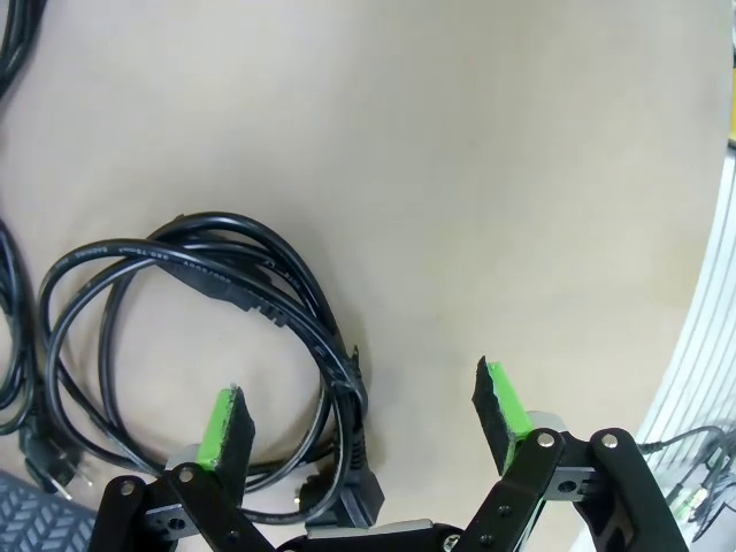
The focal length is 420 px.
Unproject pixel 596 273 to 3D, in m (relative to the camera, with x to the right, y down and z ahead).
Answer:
(0.111, -0.005, 0.185)

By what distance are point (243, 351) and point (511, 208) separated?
0.444ft

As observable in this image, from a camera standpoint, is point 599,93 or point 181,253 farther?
point 599,93

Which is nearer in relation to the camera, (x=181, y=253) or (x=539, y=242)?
(x=181, y=253)

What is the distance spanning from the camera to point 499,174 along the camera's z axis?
167mm

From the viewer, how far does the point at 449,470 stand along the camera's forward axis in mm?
215

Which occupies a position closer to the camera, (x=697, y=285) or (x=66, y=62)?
(x=66, y=62)

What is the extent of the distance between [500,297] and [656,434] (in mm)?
419

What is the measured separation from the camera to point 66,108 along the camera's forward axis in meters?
0.142

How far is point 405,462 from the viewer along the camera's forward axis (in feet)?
0.691

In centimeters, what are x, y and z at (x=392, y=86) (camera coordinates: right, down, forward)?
(0.9, -7.8, 15.3)

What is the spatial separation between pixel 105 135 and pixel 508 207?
0.590 feet

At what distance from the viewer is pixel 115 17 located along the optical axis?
132mm

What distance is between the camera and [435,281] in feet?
0.589

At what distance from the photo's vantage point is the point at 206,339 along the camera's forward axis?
0.593 feet

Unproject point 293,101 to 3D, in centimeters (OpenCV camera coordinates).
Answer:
(-3.0, -7.1, 15.3)

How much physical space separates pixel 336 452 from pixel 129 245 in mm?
125

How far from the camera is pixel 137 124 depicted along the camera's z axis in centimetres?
14.9

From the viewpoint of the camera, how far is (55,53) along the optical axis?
13.2 centimetres

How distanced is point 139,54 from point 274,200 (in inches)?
3.55
